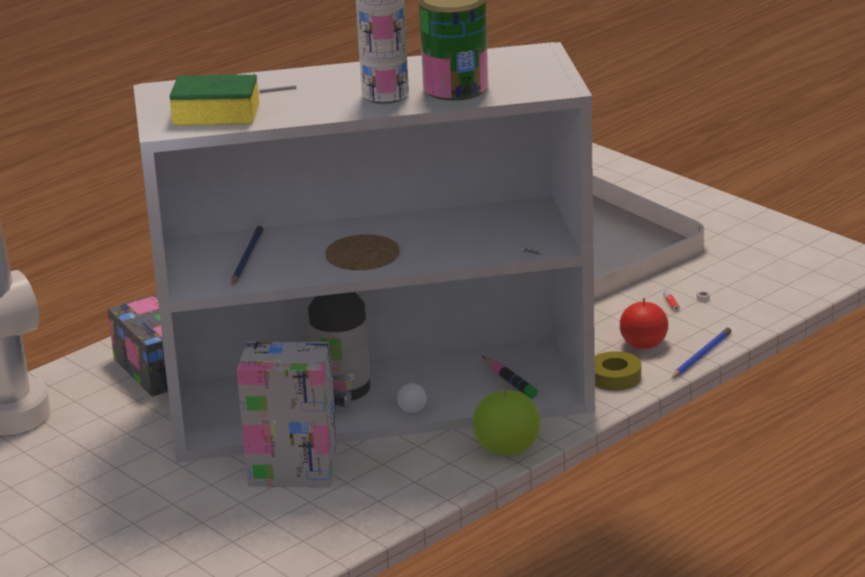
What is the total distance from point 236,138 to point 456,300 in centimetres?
44.3

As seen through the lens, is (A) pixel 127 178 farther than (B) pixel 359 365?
Yes

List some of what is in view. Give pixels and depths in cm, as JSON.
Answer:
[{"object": "coaster", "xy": [362, 251], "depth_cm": 259.0}, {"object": "marker", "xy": [512, 378], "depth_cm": 269.4}]

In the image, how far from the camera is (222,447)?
2.604 m

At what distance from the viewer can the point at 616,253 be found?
302.6 cm

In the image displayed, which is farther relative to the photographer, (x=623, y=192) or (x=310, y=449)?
(x=623, y=192)

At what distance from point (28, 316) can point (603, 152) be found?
104.0 centimetres

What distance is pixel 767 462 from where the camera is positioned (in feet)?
12.549

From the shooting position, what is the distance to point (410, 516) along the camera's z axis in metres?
2.481

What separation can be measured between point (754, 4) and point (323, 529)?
3.602m

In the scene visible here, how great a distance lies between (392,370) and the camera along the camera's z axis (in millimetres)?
2749

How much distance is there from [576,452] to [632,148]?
8.140 feet

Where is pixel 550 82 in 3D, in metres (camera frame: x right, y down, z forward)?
(0.134, -0.232, 2.516)

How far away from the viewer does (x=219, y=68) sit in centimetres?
555.5

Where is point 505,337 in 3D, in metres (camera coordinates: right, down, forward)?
(0.092, 0.061, 2.791)

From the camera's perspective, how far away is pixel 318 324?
8.673ft

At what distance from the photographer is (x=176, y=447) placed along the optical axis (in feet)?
8.510

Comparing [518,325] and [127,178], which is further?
[127,178]
